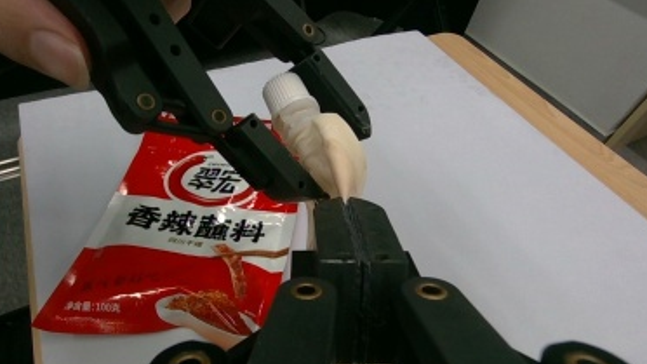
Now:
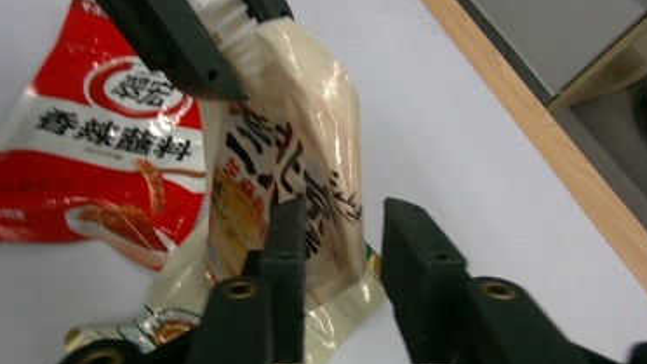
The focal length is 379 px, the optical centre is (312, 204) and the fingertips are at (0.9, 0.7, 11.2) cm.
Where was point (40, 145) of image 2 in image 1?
[130, 239]
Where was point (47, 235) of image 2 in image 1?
[140, 326]
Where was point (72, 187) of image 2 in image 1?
[160, 277]
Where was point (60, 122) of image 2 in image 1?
[145, 217]
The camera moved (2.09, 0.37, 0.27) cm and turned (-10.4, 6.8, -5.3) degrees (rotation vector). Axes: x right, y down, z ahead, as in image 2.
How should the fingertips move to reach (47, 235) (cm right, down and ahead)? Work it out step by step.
Match in image 1: (140, 326)
Lens distortion: small
Without the rotation = (140, 326) rotated by (10.4, -6.8, 5.3) degrees = (82, 240)
Shift in x = 82 - 47 = 35 px
Pixels from centre = 82 - 312 = -230 px
Depth = (focal length * move right - pixels from centre * move ahead) / shift = (379 * 2.09 - (-230) * 0.27) / 35 = (792.11 - (-62.1)) / 35 = 854.21 / 35 = 24.4 cm
Right of the camera = (x - centre x) * depth / focal length = (47 - 312) * 24.4 / 379 = -17.1 cm
Down from the camera = (y - centre y) * depth / focal length = (235 - 204) * 24.4 / 379 = 2.0 cm
From the fingertips = (right, down, depth) - fingertips = (-17.1, 2.0, 24.4) - (0.9, 0.7, 11.2) = (-18.0, 1.3, 13.2) cm
Between the fingers? no
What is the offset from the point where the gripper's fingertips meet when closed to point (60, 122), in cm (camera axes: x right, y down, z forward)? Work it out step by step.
Match in image 1: (145, 217)
Lens distortion: small, but the parallax is too slight for a reliable depth
Depth by eye ~ 27.9 cm
Right of the camera ~ -18.8 cm
Down from the camera ~ -6.1 cm
From the fingertips = (right, down, depth) - fingertips = (-18.8, -6.1, 27.9) - (0.9, 0.7, 11.2) = (-19.7, -6.8, 16.7) cm
Between the fingers? no
